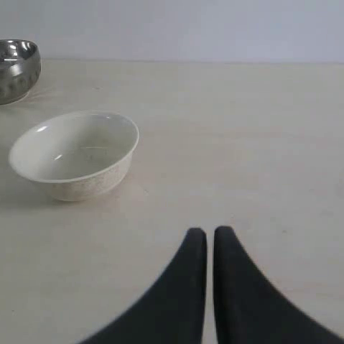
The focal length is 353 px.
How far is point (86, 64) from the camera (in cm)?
66.7
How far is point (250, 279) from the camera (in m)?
0.08
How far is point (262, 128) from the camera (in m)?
0.47
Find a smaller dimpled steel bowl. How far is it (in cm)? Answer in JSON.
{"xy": [9, 70], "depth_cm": 51.0}
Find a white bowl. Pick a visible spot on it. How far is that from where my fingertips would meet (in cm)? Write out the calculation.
Where the fingertips would meet: pixel (209, 251), depth: about 12.0 cm
White bowl: pixel (74, 154), depth: about 43.3 cm
Ahead = object depth - fingertip depth = 43.3 - 12.0 = 31.3 cm
Right of the fingertips: about -16.5 cm
Down from the fingertips: about -3.6 cm
Distance = sqrt(ahead^2 + right^2 + down^2) = sqrt(31.3^2 + (-16.5)^2 + (-3.6)^2) = 35.6 cm
